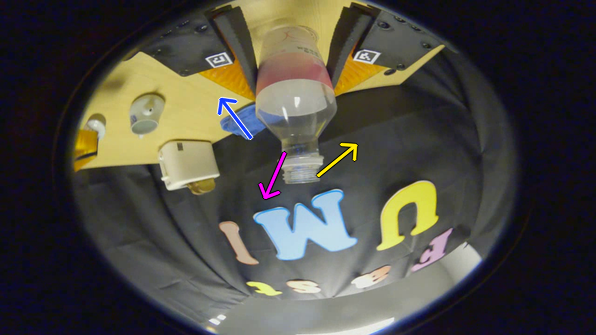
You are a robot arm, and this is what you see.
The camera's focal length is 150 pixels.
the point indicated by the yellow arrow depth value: 19 inches
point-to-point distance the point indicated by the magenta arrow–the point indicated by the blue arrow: 17 inches
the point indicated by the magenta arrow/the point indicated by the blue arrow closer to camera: The point indicated by the blue arrow
